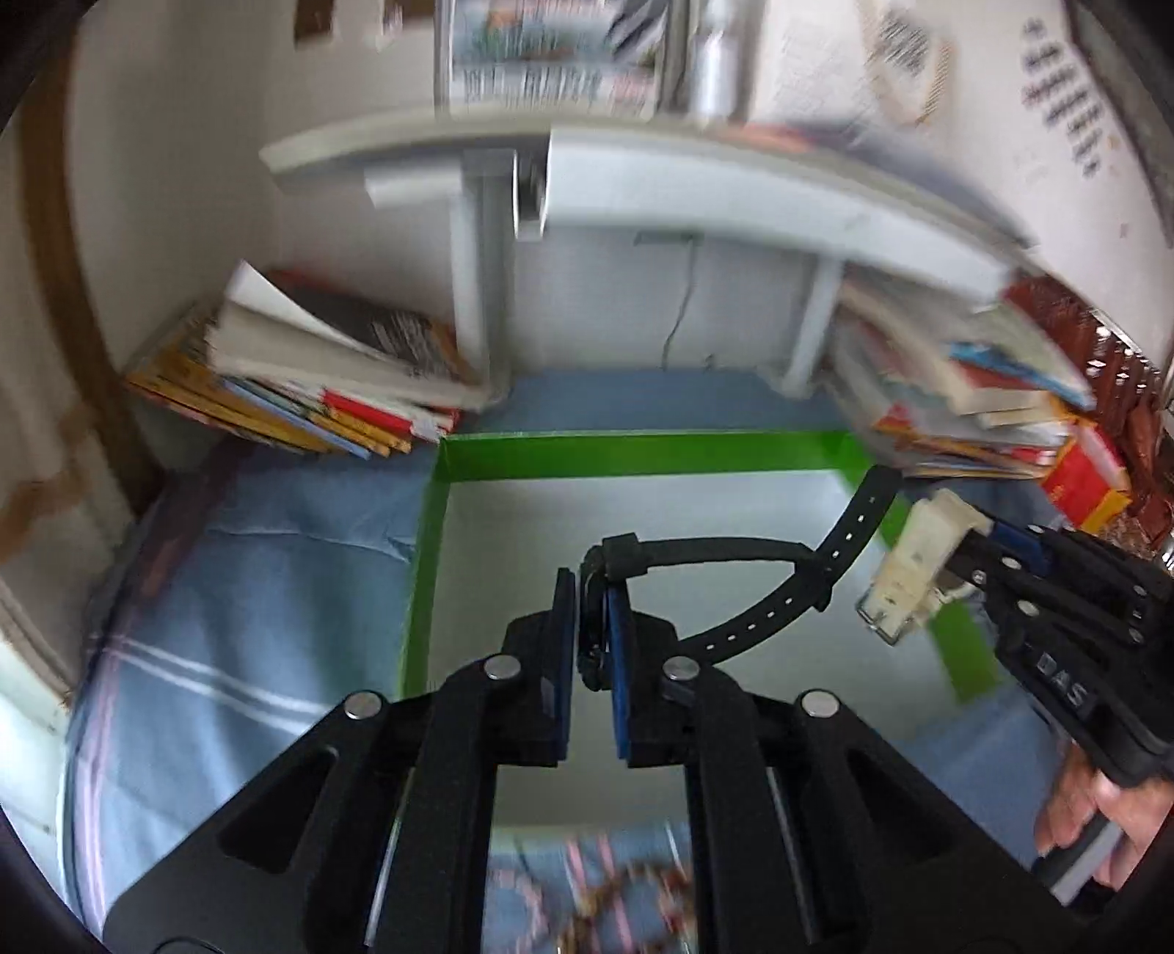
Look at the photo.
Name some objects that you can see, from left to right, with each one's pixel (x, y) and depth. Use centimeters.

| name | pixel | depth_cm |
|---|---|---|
| book | [244, 343] | 22.7 |
| book | [249, 391] | 27.0 |
| white shelf | [667, 175] | 12.1 |

